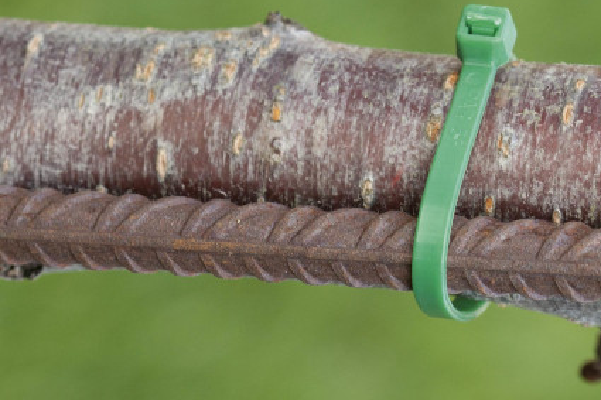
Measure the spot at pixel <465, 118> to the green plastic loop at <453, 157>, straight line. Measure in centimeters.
0.6 cm or so.

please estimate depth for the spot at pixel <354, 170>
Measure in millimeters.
About 285 mm from the camera.

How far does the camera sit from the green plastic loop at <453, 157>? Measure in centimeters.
It's roughly 27.7 cm from the lens.

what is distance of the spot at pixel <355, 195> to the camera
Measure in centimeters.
That's 28.5 cm.

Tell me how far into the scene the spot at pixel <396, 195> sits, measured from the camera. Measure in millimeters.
Looks like 283 mm.

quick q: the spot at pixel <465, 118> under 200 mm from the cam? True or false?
false

